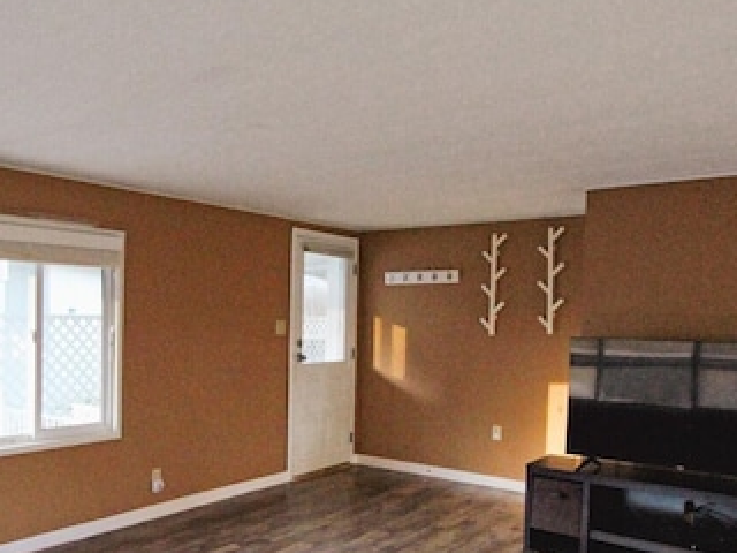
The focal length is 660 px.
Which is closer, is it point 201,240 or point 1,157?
point 1,157

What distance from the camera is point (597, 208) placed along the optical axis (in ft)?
14.4

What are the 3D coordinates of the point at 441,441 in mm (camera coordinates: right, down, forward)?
(625, 1496, 5904)

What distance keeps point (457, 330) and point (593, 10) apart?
4138 mm

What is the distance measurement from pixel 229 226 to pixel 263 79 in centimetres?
277

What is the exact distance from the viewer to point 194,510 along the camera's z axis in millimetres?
4586

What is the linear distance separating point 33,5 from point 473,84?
146 centimetres

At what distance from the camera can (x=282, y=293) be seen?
218 inches

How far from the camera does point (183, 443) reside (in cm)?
459

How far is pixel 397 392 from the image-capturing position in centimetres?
618

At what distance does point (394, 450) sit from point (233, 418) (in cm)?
181

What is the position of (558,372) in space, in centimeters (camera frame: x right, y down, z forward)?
(148, 78, 540)

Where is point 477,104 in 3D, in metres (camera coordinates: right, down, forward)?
(0.41, -0.66, 2.71)

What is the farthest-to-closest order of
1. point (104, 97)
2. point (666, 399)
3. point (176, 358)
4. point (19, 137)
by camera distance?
point (176, 358)
point (666, 399)
point (19, 137)
point (104, 97)

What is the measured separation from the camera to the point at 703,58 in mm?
2308

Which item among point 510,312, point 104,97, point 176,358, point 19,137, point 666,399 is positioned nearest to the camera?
point 104,97

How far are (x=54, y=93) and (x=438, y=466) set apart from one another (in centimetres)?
457

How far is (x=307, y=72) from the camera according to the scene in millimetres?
2358

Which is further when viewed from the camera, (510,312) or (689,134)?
(510,312)

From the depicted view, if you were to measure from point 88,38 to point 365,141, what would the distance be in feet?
4.90

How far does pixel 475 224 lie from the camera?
19.3 ft

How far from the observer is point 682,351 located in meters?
3.79

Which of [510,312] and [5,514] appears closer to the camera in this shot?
[5,514]
